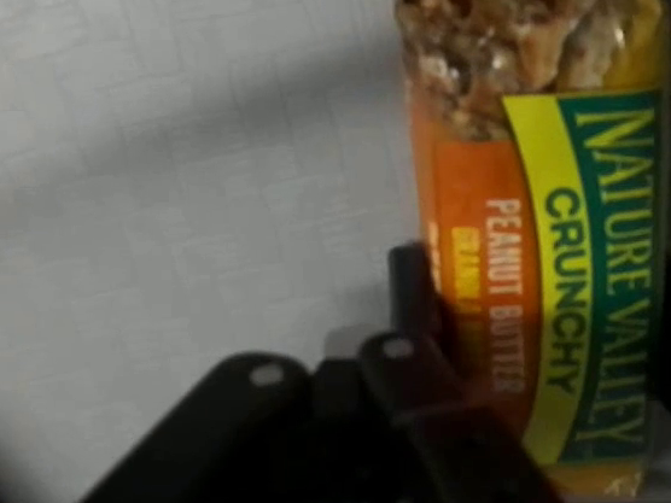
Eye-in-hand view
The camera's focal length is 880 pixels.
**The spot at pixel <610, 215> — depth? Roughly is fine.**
The spot at pixel <610, 215> has a depth from the camera of 13 cm.

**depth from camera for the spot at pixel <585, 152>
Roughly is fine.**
In this image, the depth of the spot at pixel <585, 152> is roughly 13 cm.

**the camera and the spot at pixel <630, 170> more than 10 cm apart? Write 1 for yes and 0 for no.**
1

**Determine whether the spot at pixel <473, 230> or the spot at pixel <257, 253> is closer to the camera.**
Between the spot at pixel <473, 230> and the spot at pixel <257, 253>, the one that comes first in depth is the spot at pixel <473, 230>.

